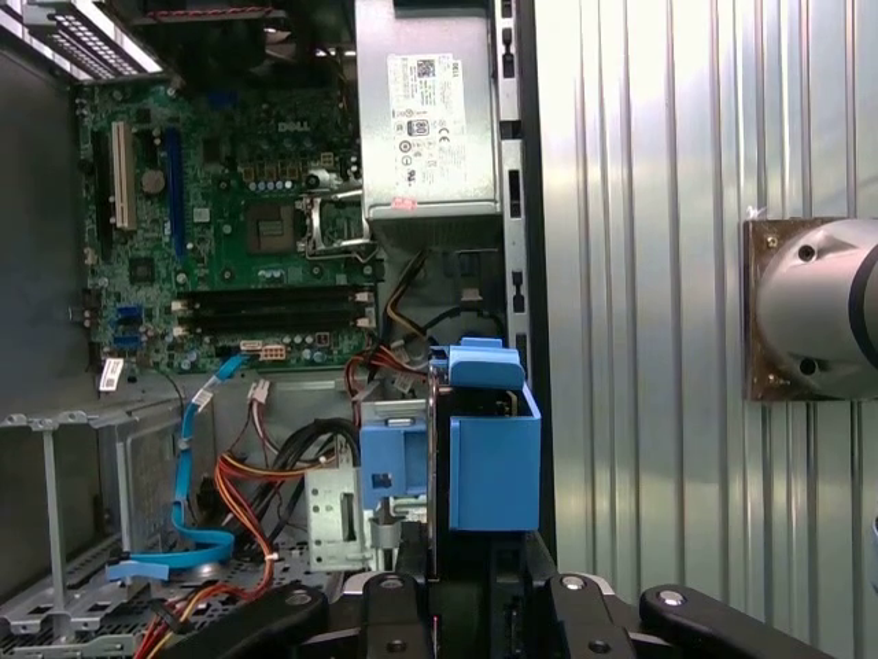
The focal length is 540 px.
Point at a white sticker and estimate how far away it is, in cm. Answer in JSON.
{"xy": [428, 113], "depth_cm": 31.1}
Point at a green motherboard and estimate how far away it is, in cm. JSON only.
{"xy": [199, 181], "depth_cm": 45.0}
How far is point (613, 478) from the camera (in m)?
0.480
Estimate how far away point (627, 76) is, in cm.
47.0
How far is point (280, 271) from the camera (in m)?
0.450
